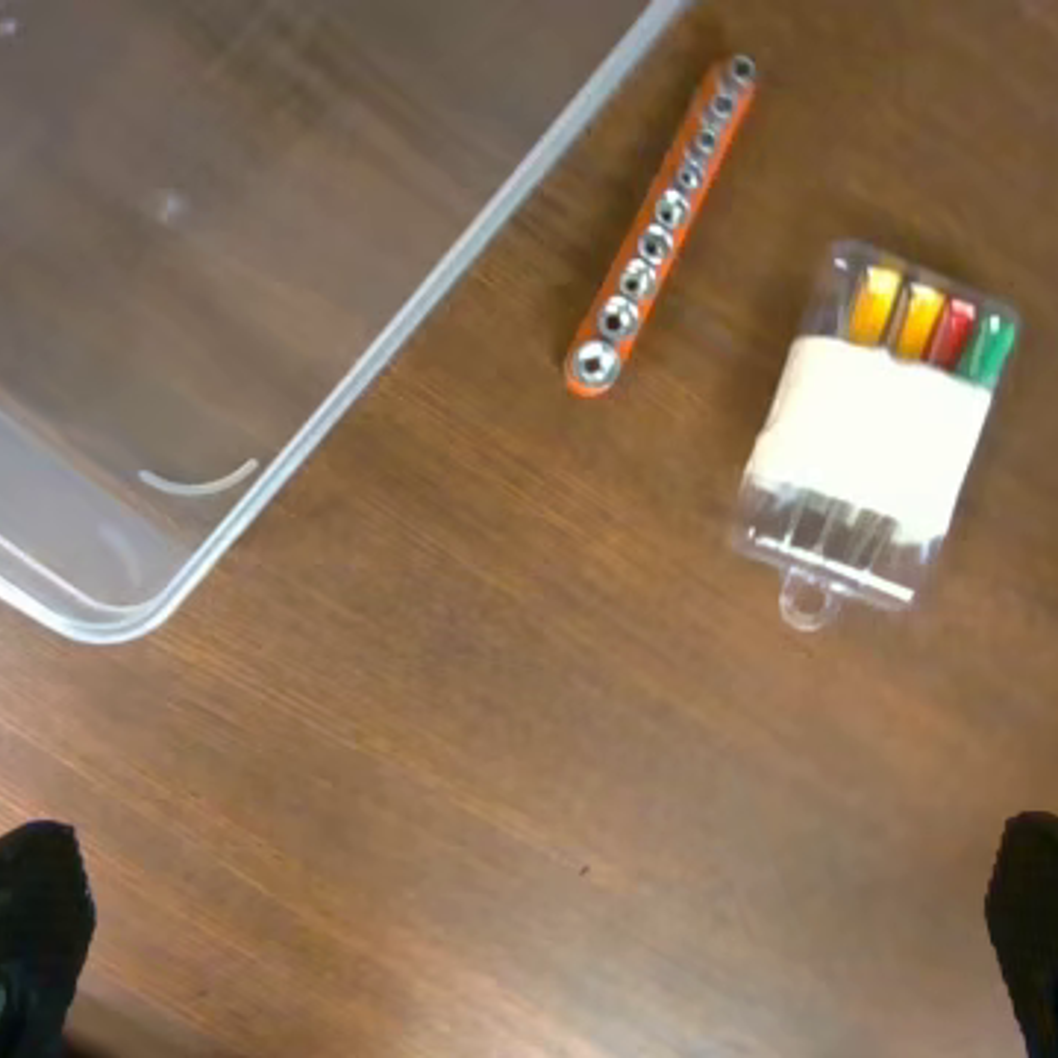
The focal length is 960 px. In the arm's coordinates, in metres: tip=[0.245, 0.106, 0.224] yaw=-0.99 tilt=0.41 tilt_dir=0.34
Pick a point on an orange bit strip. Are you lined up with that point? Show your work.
Orange bit strip: at (659, 224)
Where the gripper would land: (472, 591)
Offset right in the image ≈ 0.061 m
Offset up in the image ≈ 0.124 m
Image right, in the arm's axes = (cos(yaw), sin(yaw)) = (cos(-0.99), sin(-0.99)) = (0.549, -0.836)
Image up, in the arm's axes = (-sin(yaw), cos(yaw)) = (0.836, 0.549)
Move = offset right × image right + offset up × image up = 0.061 × (0.549, -0.836) + 0.124 × (0.836, 0.549) = (0.137, 0.017) m
New position = tip + move = (0.245, 0.106) + (0.137, 0.017) = (0.382, 0.123) m
Distance to move = √(0.137² + 0.017²) = 0.138 m
Lined up (within 0.02 m)? 0.138 ≥ 0.02, so no
